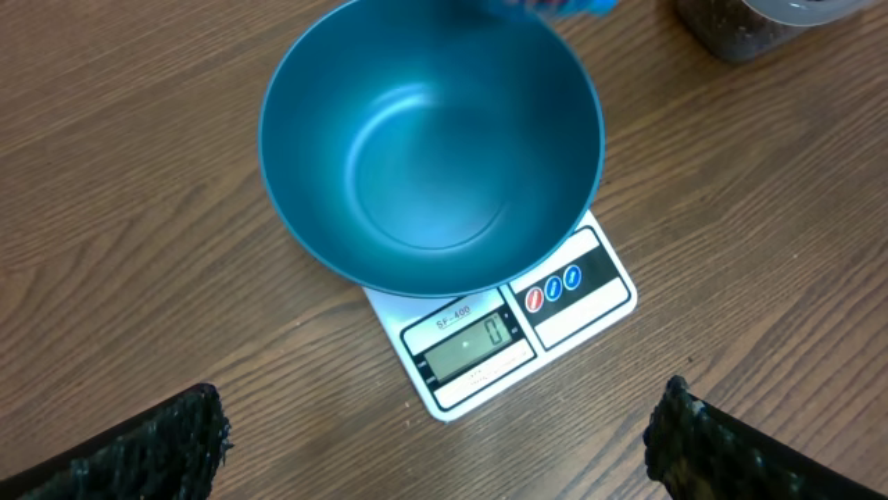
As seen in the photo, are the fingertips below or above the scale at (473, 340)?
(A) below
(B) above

A

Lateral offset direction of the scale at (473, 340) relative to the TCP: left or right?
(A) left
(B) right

B

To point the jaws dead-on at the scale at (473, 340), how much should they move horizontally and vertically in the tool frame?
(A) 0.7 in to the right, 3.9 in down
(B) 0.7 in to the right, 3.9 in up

A

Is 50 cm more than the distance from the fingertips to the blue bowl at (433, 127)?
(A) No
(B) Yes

B

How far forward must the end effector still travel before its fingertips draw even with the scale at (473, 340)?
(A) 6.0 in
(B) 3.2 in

A

